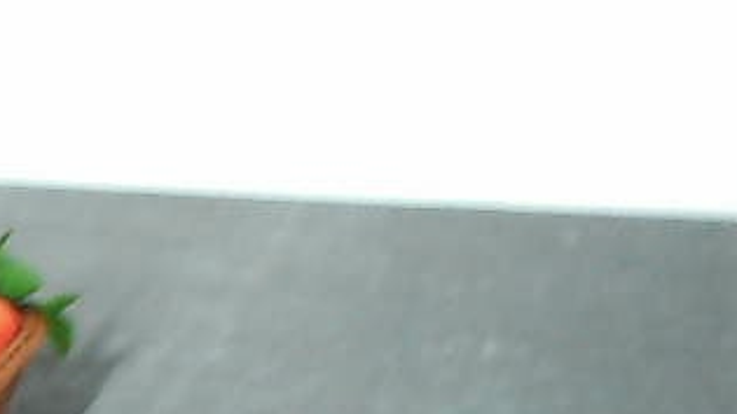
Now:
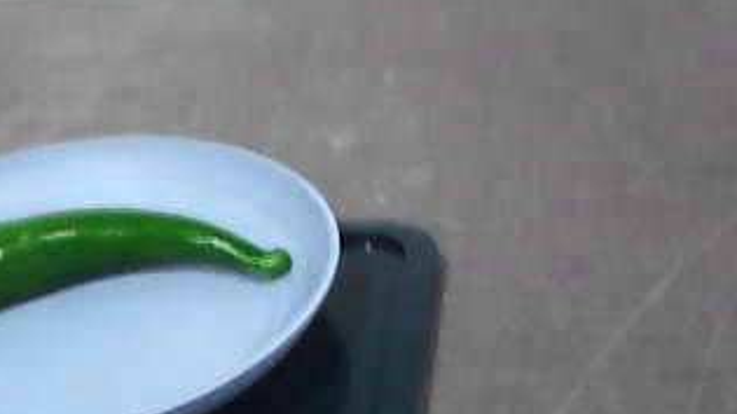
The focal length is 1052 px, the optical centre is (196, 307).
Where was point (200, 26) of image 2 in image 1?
[320, 257]
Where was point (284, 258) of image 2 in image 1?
out of view
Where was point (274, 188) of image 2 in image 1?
out of view
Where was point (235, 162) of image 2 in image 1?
out of view
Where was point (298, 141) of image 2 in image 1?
out of view
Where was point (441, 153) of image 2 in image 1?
out of view
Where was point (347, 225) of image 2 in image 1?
out of view
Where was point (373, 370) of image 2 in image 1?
out of view
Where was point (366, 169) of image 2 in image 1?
out of view
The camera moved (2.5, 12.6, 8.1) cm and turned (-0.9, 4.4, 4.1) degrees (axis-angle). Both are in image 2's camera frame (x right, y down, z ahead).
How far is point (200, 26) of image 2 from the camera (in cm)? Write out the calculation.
Match in image 1: (320, 257)
Lens distortion: small
With the camera's turn undone = (320, 257) rotated by (0.9, -4.4, -4.1) degrees = (234, 235)
Shift in y = 235 − 26 = 209 px
Pixels from centre = 235 − 307 = -72 px
Depth = (focal length × move down − pixels from centre × move ahead) ÷ shift = (1052 × 12.6 − (-72) × 8.1) ÷ 209 = (13255.2 − (-583.2)) ÷ 209 = 13838.4 ÷ 209 = 66.2 cm
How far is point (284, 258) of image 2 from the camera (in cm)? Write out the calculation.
Match in image 1: out of view, so can't triangulate
Depth by eye ≈ 37.6 cm
